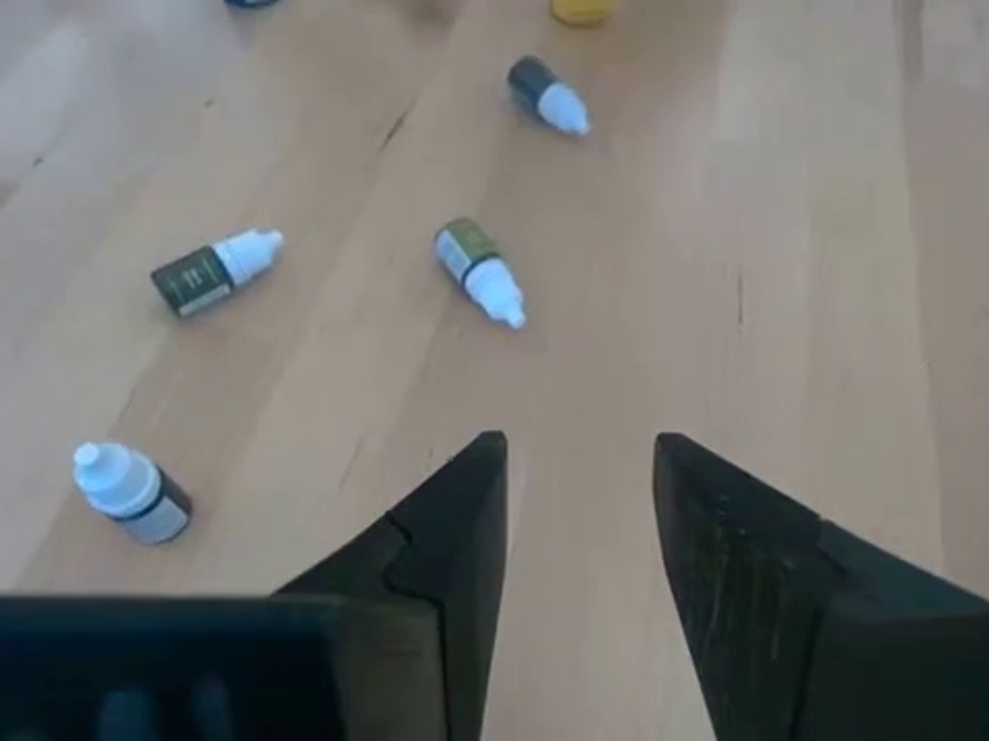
Prompt: In standard image pixel coordinates, would the check x(the bottle at (200, 276)) < x(the white cap at (563, 110)) pass?
Response: Yes

Prompt: Compared with the spot now at the image centre, does the bottle at (200, 276) slip out of the picture later or earlier when the camera turns left?
Response: Later

